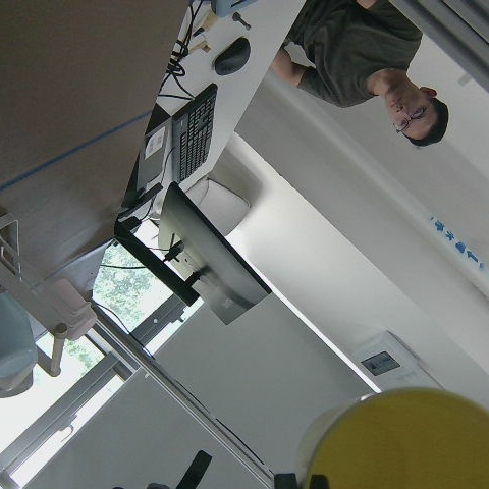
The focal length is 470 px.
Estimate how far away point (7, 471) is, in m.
2.21
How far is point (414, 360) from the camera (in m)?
2.57
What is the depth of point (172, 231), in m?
1.17
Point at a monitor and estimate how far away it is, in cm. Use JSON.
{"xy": [206, 260], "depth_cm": 112.2}
